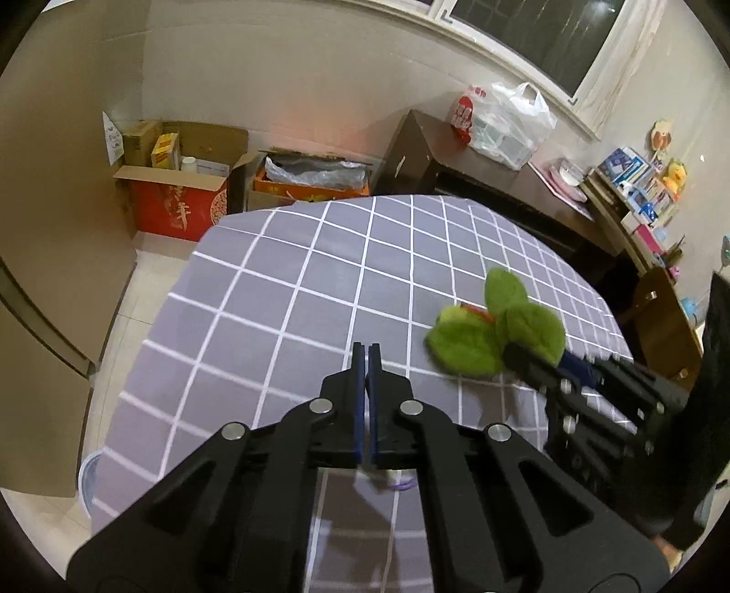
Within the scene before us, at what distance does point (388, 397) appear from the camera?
91mm

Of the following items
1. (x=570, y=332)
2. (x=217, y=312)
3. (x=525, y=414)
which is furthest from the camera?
(x=570, y=332)

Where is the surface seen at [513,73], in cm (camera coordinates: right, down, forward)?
(49.8, -72.4, 67.9)

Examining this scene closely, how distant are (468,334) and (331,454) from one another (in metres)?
0.131

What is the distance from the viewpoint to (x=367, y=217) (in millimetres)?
236

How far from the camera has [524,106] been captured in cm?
60.3

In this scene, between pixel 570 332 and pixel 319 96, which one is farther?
pixel 319 96

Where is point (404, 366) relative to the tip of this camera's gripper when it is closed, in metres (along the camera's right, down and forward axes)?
(0.021, 0.015, 0.031)

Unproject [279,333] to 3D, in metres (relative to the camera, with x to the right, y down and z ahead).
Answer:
(-0.049, 0.028, 0.147)

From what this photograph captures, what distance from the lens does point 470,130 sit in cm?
71.0

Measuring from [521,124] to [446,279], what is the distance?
726mm

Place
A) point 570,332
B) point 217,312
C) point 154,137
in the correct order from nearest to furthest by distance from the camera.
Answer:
point 217,312
point 570,332
point 154,137

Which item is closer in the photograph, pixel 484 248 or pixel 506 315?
pixel 506 315

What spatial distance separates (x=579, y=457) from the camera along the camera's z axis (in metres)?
0.092

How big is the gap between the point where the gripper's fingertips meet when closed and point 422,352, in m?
0.054

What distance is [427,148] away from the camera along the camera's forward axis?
0.605 m

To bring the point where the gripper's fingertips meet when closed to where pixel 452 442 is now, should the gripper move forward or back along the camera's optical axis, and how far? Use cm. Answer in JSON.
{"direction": "back", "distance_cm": 6.6}

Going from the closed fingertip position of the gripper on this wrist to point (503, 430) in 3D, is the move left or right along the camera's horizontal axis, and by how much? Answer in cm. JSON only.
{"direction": "right", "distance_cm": 3.9}

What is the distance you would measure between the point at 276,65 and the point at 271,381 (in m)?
0.952

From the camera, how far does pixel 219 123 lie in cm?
80.0

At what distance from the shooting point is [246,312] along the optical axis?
0.146m

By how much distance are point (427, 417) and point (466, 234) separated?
9.30 inches

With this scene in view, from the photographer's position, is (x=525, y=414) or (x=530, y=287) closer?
(x=525, y=414)

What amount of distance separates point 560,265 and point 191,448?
0.438 metres

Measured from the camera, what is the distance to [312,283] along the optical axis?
0.572 ft

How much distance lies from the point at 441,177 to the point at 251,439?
629 millimetres

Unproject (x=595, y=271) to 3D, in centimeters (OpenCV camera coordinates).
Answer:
(89.3, -4.3, 84.9)
